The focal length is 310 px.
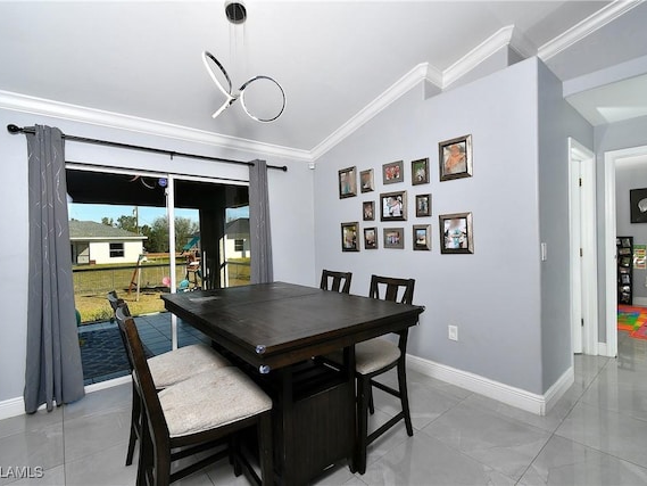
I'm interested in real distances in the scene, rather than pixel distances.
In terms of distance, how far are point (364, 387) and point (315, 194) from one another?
297cm

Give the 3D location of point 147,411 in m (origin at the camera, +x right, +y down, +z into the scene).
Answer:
(-0.67, 0.64, 1.20)

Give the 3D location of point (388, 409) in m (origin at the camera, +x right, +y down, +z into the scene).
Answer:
(0.48, 1.22, 2.31)

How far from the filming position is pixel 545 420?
6.92ft

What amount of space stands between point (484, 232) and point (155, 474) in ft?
8.15

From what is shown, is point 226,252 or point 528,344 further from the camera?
point 226,252

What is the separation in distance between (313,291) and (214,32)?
2003mm

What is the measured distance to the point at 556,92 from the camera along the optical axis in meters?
2.43

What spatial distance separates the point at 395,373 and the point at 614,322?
2.31 m

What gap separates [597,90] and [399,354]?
8.41 feet

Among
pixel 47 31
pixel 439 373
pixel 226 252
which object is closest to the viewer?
pixel 47 31

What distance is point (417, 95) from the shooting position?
289 cm

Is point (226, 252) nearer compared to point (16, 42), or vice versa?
point (16, 42)

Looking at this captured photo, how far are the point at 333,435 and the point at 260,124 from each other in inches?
117

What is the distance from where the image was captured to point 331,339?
142 cm

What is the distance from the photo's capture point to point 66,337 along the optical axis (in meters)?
2.49

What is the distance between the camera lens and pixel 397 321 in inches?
66.7

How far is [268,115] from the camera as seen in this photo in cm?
321

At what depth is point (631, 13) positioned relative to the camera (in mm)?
2209

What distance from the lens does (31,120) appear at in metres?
2.50

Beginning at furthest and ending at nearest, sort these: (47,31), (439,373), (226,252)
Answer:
(226,252), (439,373), (47,31)

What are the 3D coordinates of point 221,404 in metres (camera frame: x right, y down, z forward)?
(-0.44, 0.69, 1.35)

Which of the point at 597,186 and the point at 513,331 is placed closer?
the point at 513,331
